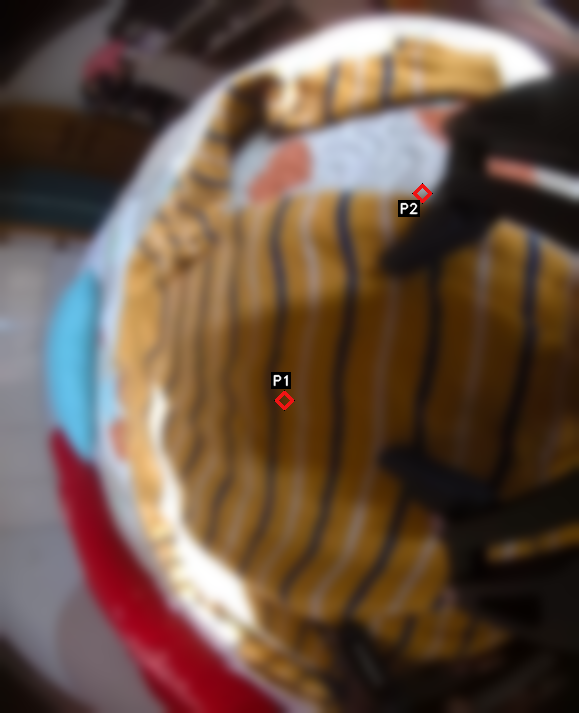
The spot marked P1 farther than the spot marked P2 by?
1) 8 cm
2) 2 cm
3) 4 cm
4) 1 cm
3)
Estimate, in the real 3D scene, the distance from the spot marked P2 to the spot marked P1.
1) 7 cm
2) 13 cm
2)
